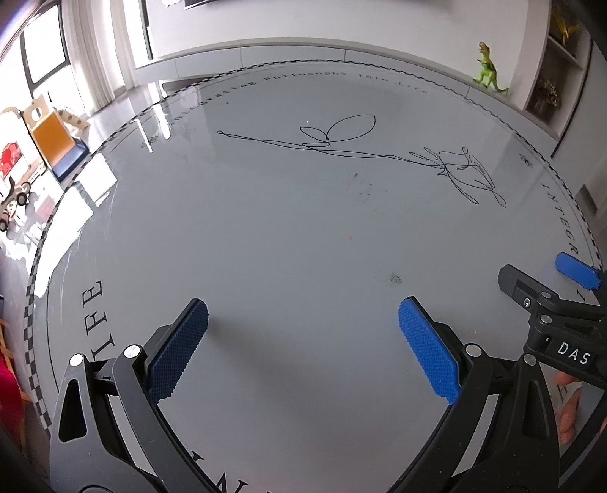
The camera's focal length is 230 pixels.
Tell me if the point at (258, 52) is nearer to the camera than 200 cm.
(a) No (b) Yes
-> (b) Yes
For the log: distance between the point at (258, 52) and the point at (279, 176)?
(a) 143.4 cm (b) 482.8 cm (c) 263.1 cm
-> (a) 143.4 cm
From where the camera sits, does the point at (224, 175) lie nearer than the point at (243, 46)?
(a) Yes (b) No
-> (a) Yes
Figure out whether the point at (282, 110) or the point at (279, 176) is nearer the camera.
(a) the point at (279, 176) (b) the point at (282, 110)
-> (a) the point at (279, 176)
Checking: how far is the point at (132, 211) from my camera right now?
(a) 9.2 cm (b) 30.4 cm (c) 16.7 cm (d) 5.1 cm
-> (c) 16.7 cm
